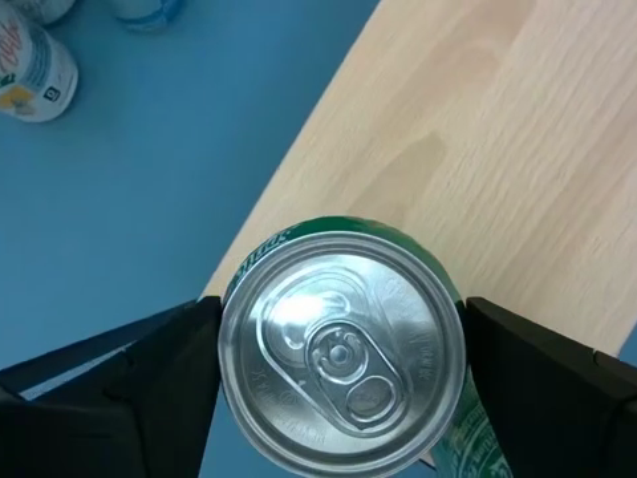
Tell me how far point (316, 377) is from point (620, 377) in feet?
0.18

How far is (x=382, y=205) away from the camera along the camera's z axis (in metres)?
0.22

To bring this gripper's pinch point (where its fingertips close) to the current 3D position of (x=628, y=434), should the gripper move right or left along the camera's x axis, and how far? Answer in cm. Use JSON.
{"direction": "right", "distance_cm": 3.6}

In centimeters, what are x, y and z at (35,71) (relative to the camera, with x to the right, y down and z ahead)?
(-15.9, -9.4, 23.3)

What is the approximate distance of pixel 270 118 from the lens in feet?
0.89

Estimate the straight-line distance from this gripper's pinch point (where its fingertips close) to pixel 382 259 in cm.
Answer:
2.4

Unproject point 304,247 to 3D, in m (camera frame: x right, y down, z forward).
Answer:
(-0.003, 0.002, 0.094)

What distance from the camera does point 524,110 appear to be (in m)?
0.22

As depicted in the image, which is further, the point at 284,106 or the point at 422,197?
the point at 284,106

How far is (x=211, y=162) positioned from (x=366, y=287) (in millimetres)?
203

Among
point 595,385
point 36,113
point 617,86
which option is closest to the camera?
point 595,385

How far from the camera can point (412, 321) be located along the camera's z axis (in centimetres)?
9.3

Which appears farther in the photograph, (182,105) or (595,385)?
(182,105)

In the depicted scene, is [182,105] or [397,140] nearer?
[397,140]

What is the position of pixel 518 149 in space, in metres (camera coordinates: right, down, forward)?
(0.100, -0.045, 0.218)

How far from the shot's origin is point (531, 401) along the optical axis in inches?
3.18

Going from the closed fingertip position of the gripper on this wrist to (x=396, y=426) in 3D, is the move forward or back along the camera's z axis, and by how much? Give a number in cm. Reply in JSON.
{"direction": "back", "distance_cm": 1.8}

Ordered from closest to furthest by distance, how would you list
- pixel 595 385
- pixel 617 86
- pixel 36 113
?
1. pixel 595 385
2. pixel 617 86
3. pixel 36 113

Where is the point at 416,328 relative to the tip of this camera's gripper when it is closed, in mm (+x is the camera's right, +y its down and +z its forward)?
(14, 0, -17)

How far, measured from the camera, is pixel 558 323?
21.8 centimetres

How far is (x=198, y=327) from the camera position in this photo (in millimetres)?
86

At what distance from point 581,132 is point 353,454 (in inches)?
7.97

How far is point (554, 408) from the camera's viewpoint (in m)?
0.07

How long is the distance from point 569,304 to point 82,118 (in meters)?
0.30

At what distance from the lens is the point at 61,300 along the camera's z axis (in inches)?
10.69

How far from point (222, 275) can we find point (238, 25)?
16.1 cm

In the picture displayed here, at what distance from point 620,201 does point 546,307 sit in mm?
64
